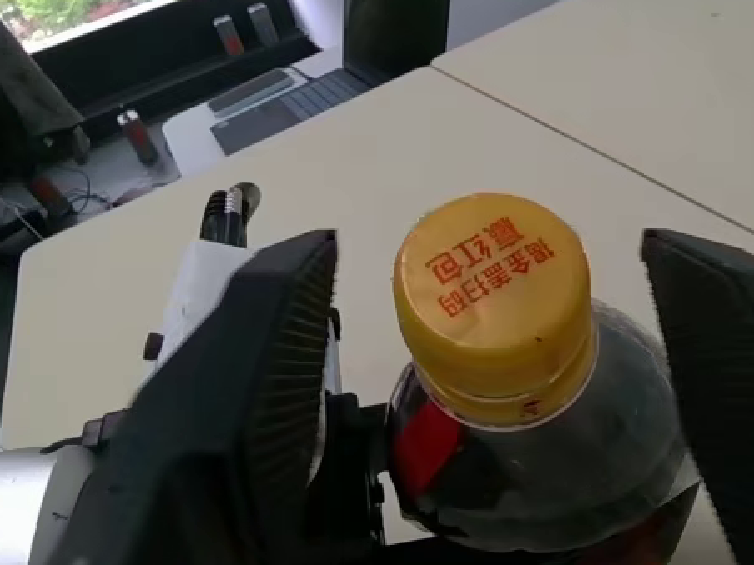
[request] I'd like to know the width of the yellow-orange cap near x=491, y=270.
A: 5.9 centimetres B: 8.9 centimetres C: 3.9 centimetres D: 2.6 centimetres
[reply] D
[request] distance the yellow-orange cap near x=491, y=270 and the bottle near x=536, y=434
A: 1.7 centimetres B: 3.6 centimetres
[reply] B
